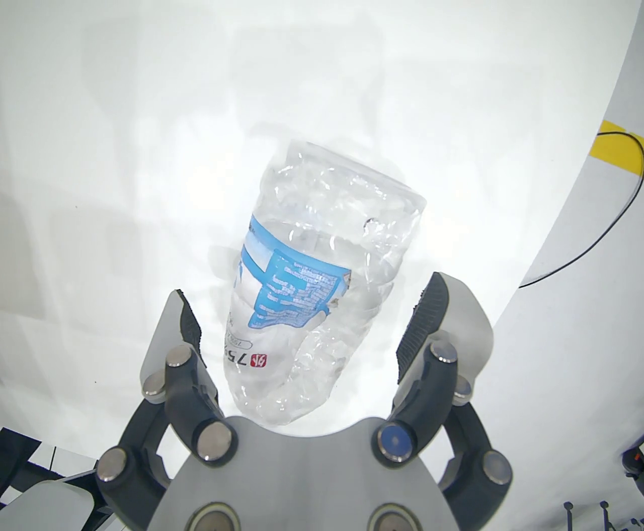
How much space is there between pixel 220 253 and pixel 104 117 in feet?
0.302

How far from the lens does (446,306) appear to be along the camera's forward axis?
81 mm

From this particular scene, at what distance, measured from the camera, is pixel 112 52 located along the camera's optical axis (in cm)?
10.4

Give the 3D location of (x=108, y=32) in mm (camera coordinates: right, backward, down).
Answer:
(-98, -100, -111)

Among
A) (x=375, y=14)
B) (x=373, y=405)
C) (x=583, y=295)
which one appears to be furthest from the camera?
(x=583, y=295)

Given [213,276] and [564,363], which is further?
[564,363]

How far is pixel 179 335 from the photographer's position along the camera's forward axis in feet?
0.290

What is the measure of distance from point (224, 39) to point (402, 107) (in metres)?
0.086

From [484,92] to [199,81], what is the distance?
0.131 m

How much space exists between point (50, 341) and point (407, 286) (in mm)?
287

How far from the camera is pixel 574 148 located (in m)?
0.110

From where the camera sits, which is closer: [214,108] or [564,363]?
[214,108]

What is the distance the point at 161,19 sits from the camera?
0.098 metres

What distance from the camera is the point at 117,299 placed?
16.8 cm

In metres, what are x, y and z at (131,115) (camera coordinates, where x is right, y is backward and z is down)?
(-0.094, -0.117, -0.077)

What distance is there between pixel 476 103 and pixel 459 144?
0.018 metres

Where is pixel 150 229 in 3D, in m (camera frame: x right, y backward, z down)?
(-0.099, -0.143, -0.022)

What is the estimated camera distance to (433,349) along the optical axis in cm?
7.0

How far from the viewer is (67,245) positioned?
15.2 centimetres

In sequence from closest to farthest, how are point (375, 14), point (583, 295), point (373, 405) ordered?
point (375, 14), point (373, 405), point (583, 295)

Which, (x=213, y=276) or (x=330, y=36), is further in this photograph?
(x=213, y=276)

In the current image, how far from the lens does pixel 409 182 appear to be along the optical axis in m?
0.123

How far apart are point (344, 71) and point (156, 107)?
93 mm
